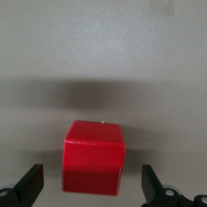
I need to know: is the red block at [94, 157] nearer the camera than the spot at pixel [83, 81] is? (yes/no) Yes
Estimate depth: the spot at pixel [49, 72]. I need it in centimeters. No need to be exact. 16 cm
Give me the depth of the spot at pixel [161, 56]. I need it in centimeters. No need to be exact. 16 cm
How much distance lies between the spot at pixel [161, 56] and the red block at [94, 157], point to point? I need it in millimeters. 114 mm
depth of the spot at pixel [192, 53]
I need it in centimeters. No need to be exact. 16 cm
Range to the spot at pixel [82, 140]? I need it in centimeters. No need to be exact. 13 cm
